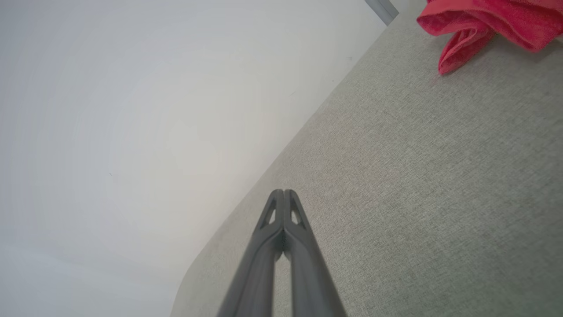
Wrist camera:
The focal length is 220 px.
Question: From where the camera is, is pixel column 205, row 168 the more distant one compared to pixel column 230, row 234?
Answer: Yes.

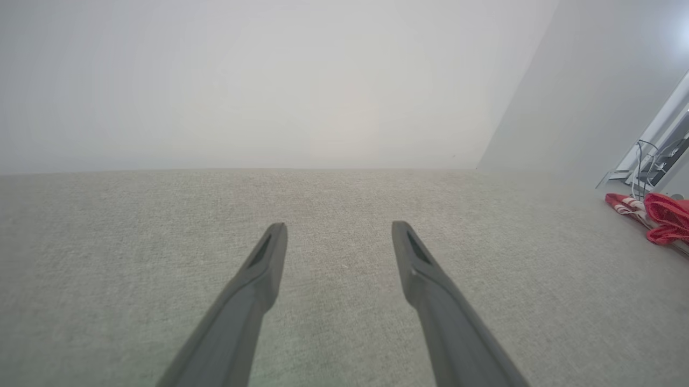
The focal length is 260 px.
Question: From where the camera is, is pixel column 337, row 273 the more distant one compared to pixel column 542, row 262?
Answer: No.

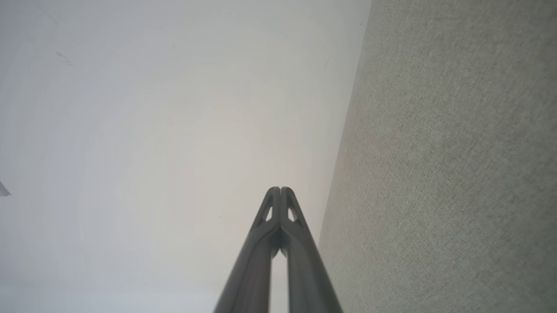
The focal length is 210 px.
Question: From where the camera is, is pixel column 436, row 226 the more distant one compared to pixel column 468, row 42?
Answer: Yes.

